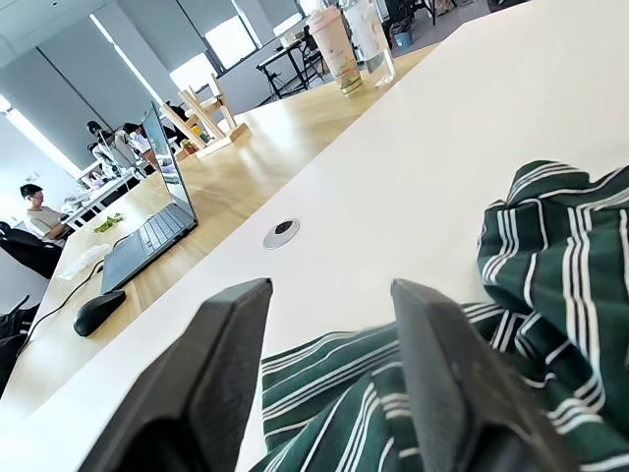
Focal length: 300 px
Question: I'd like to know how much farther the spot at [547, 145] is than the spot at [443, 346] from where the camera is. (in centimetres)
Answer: 19.4 cm.

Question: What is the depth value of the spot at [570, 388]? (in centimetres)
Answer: 13.5 cm.

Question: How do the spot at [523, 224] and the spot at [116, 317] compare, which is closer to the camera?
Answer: The spot at [523, 224].

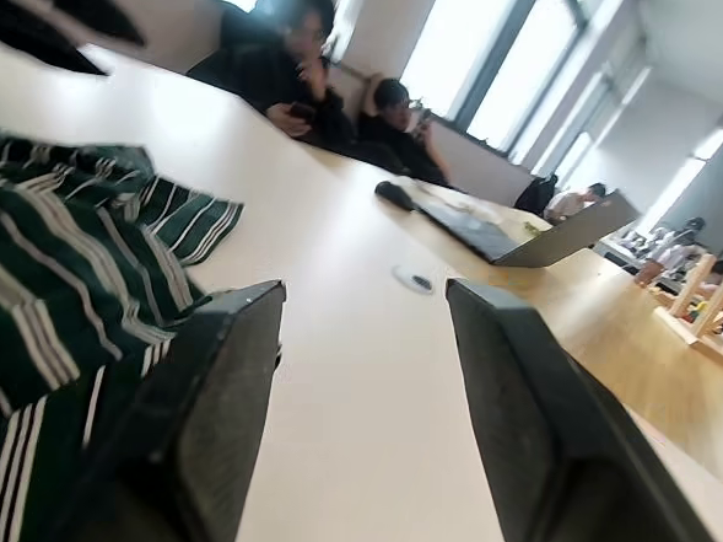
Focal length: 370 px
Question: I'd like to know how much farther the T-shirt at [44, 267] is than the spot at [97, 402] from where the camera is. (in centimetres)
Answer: 4.5 cm.

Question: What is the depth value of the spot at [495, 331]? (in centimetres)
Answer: 7.1 cm.

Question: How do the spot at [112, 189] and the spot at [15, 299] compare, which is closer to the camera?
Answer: The spot at [15, 299].

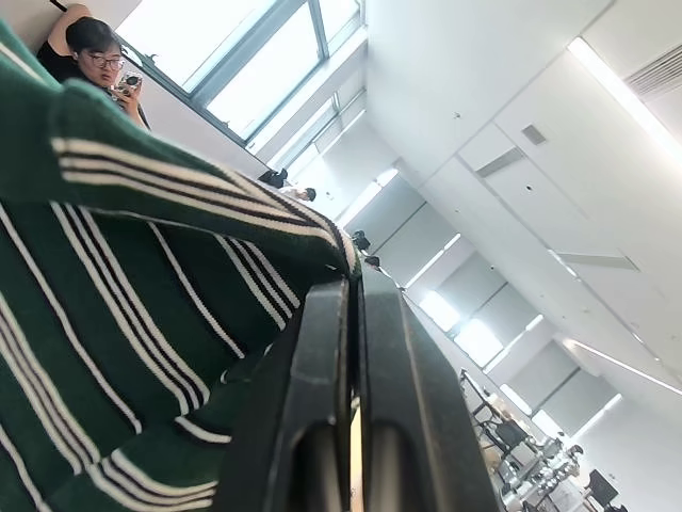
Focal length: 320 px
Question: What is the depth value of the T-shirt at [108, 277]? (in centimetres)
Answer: 11.9 cm.

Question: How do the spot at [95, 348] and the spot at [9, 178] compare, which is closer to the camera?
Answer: The spot at [9, 178].

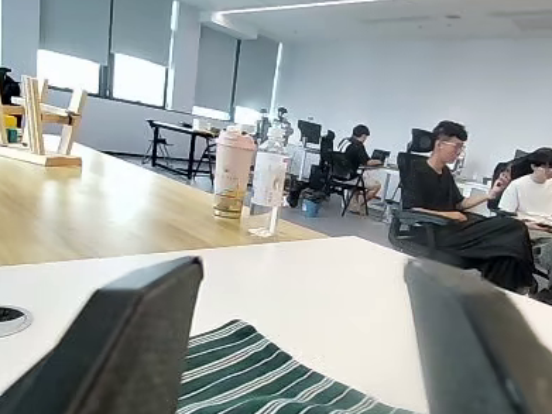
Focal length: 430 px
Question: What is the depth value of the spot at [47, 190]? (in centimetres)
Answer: 82.4 cm.

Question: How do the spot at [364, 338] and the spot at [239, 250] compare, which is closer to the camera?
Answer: The spot at [364, 338].

